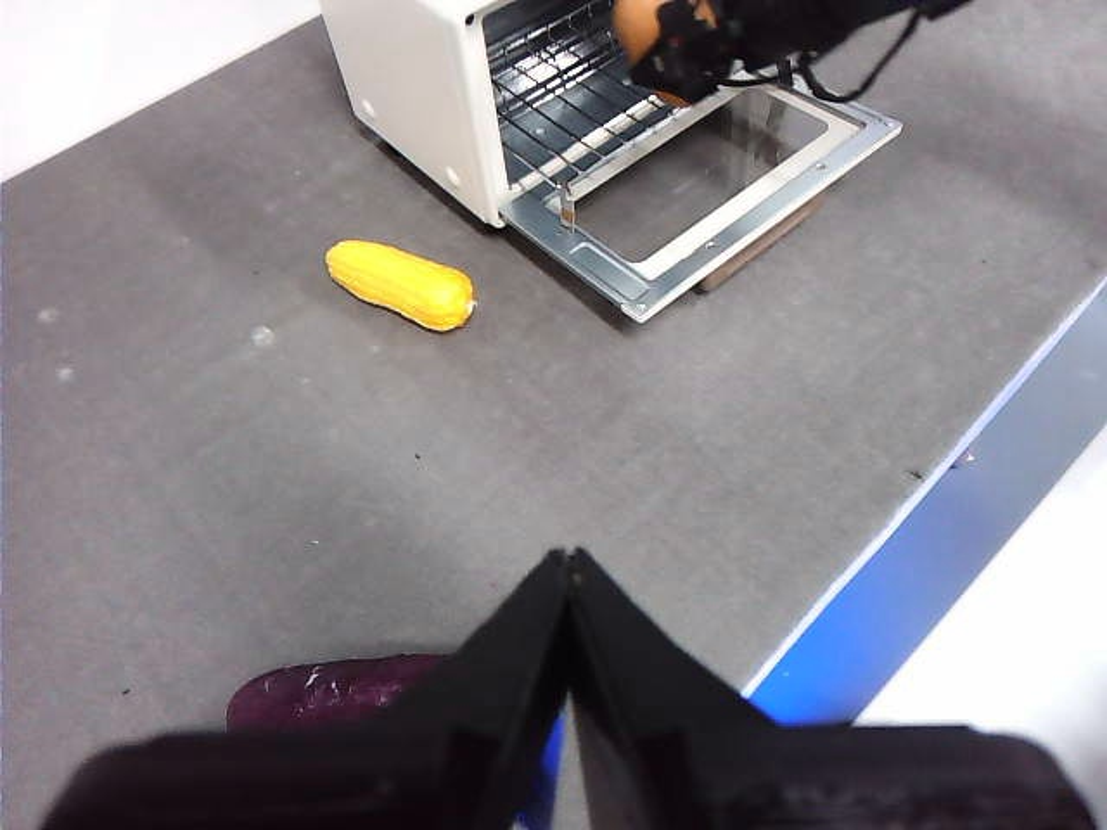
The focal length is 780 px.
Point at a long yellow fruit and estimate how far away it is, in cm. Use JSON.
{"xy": [398, 286], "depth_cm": 57.8}
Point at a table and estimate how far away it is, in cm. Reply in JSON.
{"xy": [260, 466], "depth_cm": 54.0}
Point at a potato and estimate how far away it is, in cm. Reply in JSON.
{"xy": [644, 26], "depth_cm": 49.5}
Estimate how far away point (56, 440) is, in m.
0.563
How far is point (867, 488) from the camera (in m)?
0.502
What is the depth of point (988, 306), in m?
0.574
